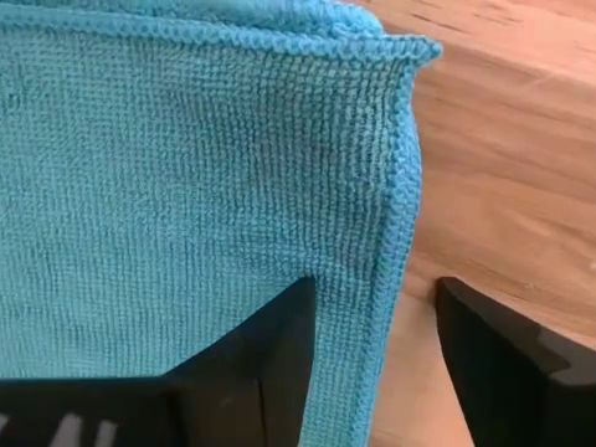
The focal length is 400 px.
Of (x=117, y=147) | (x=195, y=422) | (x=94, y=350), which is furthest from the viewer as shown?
(x=94, y=350)

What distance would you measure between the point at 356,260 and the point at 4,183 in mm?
97

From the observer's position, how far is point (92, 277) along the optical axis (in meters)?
0.12

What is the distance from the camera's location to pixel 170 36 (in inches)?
3.72

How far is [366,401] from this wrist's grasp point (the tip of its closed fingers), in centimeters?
3.3

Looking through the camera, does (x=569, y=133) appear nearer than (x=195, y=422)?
No

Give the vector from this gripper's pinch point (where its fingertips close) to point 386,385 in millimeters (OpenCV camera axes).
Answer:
(2, 27, 4)

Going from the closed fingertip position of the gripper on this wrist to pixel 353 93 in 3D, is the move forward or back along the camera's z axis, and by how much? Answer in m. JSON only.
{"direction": "back", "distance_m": 0.019}

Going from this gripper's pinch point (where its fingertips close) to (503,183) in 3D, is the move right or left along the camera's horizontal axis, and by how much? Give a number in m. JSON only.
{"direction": "right", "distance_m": 0.025}

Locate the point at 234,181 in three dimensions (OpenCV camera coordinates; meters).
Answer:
(-0.016, -0.010, 0.103)

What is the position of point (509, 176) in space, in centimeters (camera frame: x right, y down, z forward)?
(4.9, -1.1, 8.7)

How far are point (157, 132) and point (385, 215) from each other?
0.06 metres

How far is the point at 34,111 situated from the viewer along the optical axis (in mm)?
109

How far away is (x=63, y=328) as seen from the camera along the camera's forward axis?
0.13 meters

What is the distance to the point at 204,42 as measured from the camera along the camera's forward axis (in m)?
0.09

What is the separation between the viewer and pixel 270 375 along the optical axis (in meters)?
0.06

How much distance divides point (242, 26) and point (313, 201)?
0.139 ft

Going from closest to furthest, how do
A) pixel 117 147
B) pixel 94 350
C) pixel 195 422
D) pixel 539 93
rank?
pixel 195 422
pixel 539 93
pixel 117 147
pixel 94 350

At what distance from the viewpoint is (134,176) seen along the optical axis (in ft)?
0.36

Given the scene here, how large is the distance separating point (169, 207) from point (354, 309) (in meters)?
0.06

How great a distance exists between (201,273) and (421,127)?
6.9cm

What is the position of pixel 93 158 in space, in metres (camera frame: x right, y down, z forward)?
(-0.052, -0.017, 0.109)

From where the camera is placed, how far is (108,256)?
0.12 meters

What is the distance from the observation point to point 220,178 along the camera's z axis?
4.09 inches

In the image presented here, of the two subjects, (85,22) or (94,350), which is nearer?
(85,22)

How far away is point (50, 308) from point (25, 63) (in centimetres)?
6.9
